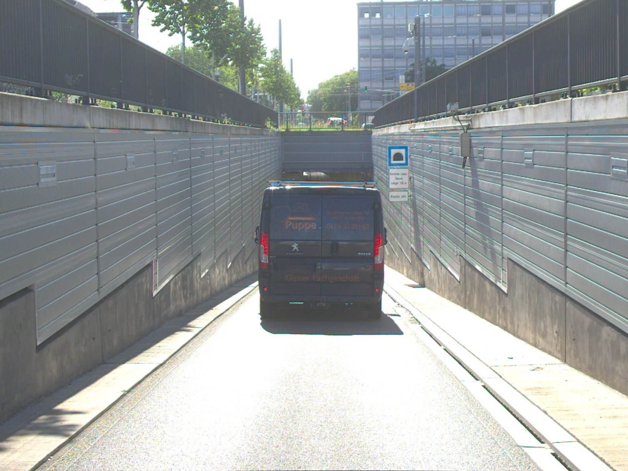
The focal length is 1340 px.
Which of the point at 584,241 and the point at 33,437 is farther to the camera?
the point at 584,241

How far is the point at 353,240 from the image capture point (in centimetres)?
2092

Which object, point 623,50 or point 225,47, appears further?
point 225,47

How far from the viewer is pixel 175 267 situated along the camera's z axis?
65.0 ft

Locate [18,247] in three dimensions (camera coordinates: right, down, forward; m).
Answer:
(-2.20, 0.09, 10.04)

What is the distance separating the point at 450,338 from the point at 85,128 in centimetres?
729

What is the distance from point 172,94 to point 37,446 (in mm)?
12976

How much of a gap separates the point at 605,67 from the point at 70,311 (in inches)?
229

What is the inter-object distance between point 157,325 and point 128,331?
248 cm

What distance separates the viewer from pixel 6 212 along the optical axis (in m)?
9.70

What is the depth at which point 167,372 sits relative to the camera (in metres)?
13.7

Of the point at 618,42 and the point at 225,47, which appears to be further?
the point at 225,47

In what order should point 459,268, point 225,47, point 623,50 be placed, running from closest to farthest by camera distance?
point 623,50 < point 459,268 < point 225,47

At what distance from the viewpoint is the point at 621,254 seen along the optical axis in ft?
38.5

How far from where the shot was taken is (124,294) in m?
15.3

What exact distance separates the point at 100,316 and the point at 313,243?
304 inches

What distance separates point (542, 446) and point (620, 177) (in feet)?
10.8

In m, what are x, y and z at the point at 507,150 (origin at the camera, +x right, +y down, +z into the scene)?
(2.81, -1.23, 19.56)

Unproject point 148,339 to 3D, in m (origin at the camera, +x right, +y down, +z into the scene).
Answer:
(-2.06, 1.29, 16.78)

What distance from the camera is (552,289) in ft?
50.7

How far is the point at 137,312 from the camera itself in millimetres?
15906

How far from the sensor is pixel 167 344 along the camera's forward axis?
1702 centimetres

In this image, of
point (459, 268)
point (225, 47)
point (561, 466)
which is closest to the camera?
point (561, 466)
